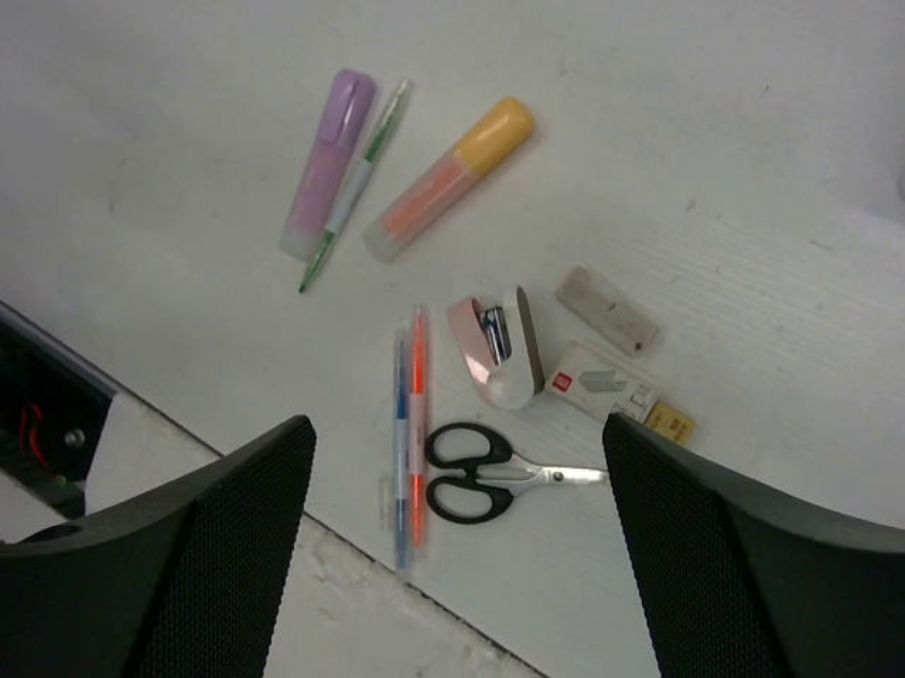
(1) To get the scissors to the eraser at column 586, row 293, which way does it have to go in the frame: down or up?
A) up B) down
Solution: A
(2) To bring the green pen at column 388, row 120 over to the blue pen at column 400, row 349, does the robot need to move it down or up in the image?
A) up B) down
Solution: B
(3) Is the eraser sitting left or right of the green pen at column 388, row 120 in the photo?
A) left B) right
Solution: B
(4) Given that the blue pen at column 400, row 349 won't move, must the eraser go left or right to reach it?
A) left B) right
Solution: A
